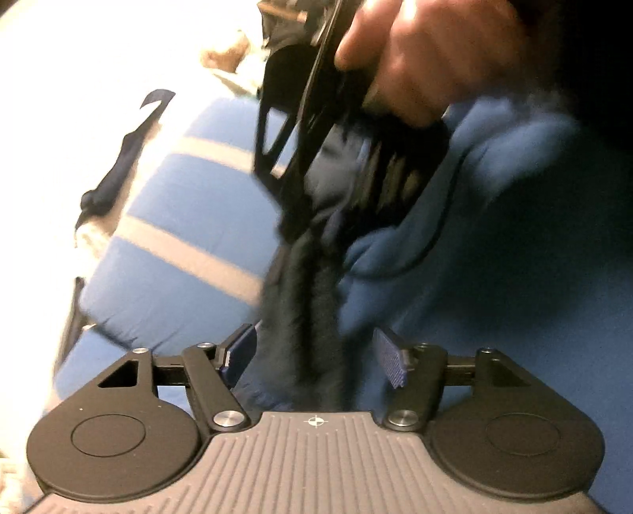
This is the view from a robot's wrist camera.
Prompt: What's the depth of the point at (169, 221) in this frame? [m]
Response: Roughly 0.459 m.

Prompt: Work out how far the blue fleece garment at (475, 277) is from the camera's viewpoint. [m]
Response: The camera is 0.144 m from the blue fleece garment at (475, 277).

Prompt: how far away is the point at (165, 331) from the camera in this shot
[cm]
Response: The depth is 41.6 cm.

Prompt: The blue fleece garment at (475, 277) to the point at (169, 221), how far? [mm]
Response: My estimate is 472 mm.

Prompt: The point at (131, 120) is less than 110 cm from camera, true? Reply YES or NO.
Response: YES

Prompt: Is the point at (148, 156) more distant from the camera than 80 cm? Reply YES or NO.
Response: NO

